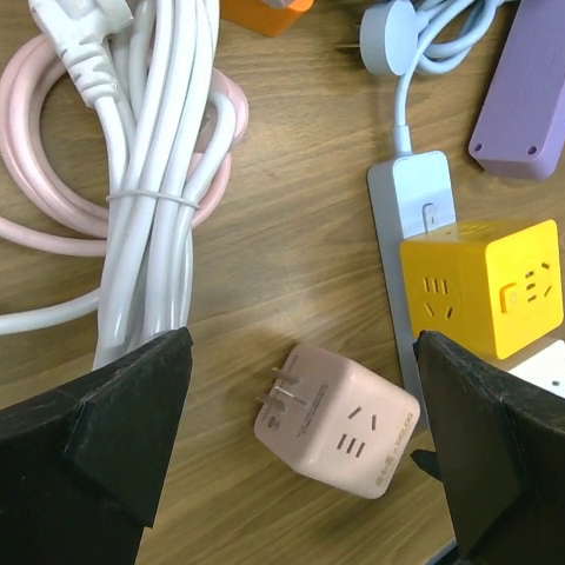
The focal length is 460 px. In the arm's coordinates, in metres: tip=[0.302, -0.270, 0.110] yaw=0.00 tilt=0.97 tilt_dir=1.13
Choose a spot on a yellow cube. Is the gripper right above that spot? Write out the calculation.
Yellow cube: pixel (482, 279)
Spot straight below the gripper: (209, 314)
Error right in the image ~ 0.103 m
Error up in the image ~ 0.017 m
Image right, in the arm's axes = (cos(yaw), sin(yaw)) = (cos(0.00), sin(0.00)) = (1.000, 0.000)
Image up, in the arm's axes = (-sin(yaw), cos(yaw)) = (0.000, 1.000)
Move = error right * image right + error up * image up = 0.103 * (1.000, 0.000) + 0.017 * (0.000, 1.000) = (0.103, 0.017) m
Target = tip + move = (0.302, -0.270) + (0.103, 0.017) = (0.405, -0.253) m
Distance to move = sqrt(0.103**2 + 0.017**2) = 0.104 m
Lined up (within 0.02 m)? 0.104 >= 0.02, so no
